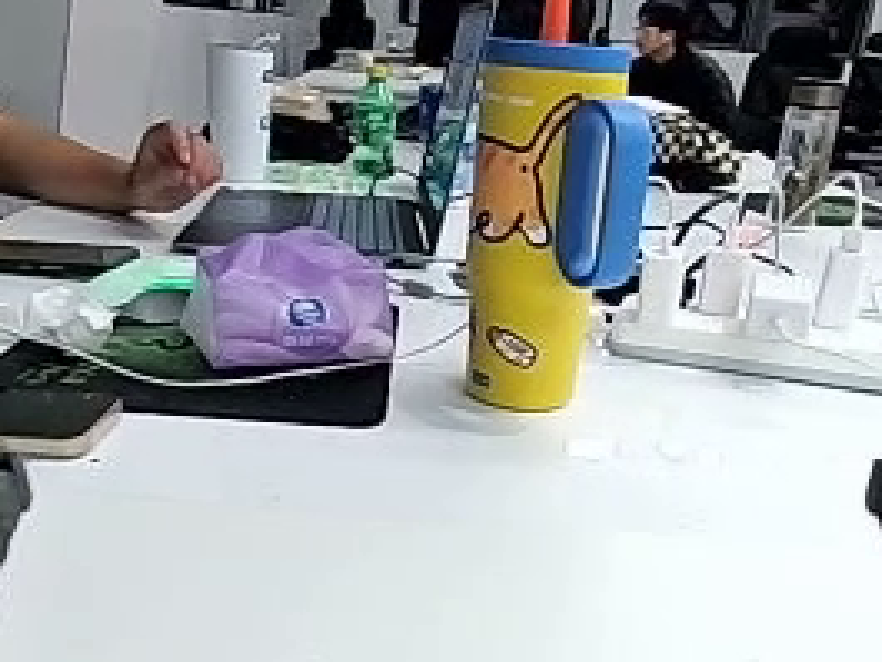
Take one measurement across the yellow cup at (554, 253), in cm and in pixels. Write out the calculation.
True size ~ 20.6 cm
Edges: (543, 409), (570, 48)
Size in the image = sqrt((570 - 543)**2 + (409 - 48)**2) = 362 px
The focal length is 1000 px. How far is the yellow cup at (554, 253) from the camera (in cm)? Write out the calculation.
Depth = focal length * true size / size in the image = 1000 * 20.6 / 362 = 56.9 cm
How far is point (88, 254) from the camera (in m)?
0.871
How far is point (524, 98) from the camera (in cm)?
55.3
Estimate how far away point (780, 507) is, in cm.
50.0
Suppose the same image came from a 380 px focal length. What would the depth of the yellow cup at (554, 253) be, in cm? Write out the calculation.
Depth = focal length * true size / size in the image = 380 * 20.6 / 362 = 21.6 cm
